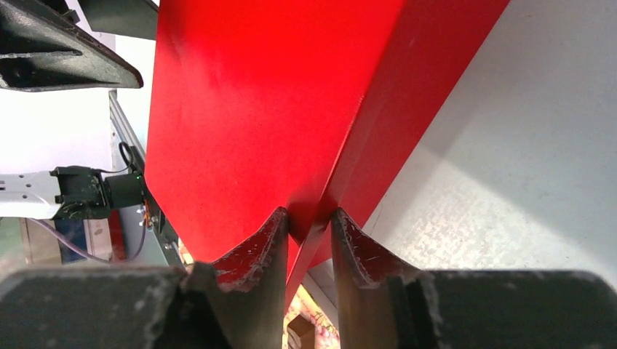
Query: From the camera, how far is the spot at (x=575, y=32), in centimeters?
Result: 11.4
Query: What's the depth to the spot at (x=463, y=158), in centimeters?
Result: 15.1
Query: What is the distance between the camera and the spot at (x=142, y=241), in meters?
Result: 0.706
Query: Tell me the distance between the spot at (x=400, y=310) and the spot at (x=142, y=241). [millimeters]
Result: 783
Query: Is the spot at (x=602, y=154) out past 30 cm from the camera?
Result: No
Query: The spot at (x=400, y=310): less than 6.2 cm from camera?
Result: Yes
